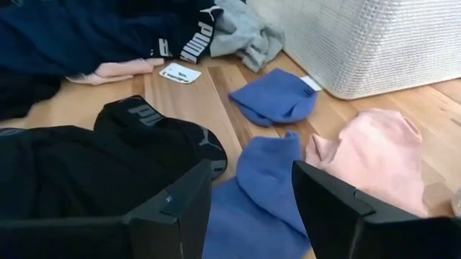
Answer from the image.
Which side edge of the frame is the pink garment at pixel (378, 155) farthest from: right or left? Left
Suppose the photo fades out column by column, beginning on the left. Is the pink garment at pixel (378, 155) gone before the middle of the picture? No
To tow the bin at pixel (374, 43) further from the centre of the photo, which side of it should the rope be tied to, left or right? Right
